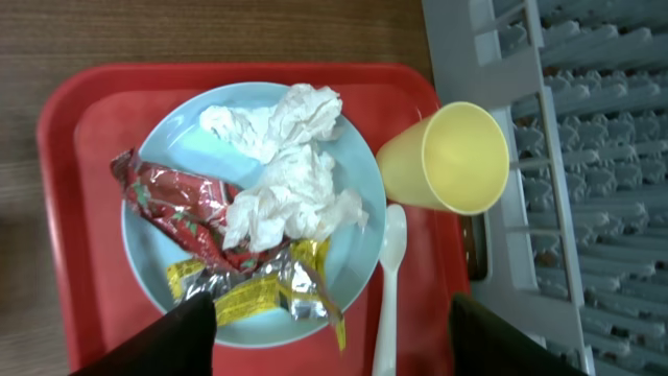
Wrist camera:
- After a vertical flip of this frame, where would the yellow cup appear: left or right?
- Right.
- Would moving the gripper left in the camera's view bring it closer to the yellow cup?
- No.
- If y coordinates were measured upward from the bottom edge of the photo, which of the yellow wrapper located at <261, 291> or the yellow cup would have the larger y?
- The yellow cup.
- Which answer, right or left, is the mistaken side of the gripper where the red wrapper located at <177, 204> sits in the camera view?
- Right.
